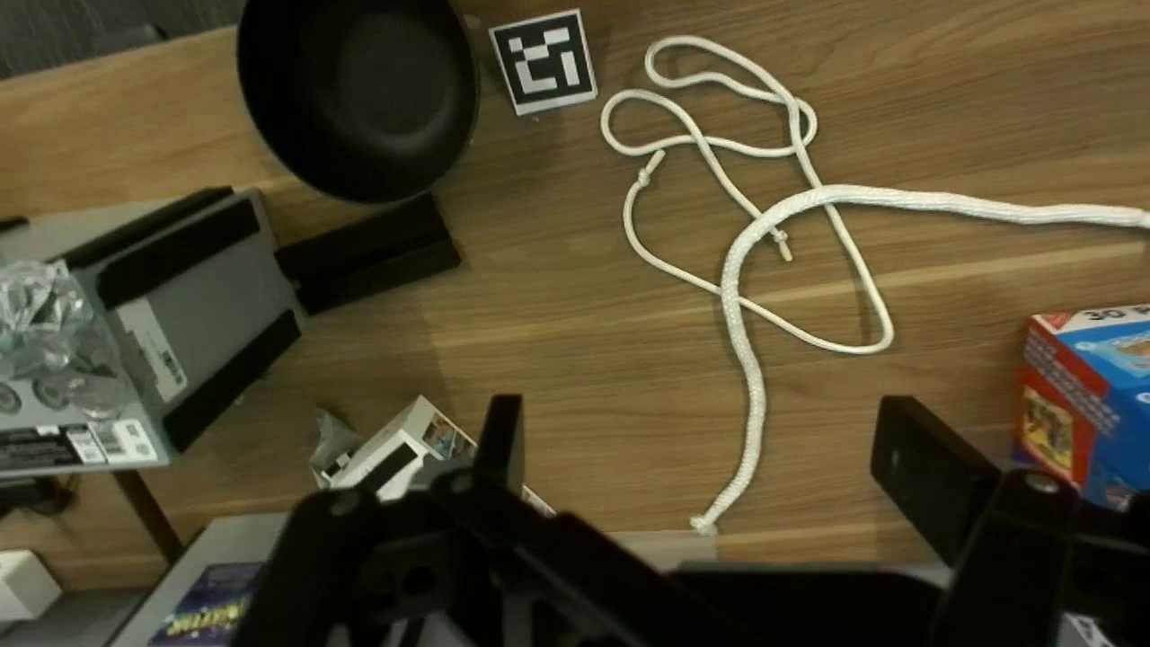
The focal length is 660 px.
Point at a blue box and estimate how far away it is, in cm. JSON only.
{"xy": [1091, 404], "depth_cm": 47.7}
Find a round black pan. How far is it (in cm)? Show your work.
Location: (360, 98)
Edges: (245, 102), (479, 102)
Size in pixels = 479 - 245 = 234 px
Physical size ~ 16.9 cm
Depth = focal length * physical size / size in pixels = 660 * 16.9 / 234 = 47.7 cm
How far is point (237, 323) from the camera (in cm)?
53.7
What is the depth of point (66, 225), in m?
0.551
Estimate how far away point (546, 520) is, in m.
0.097
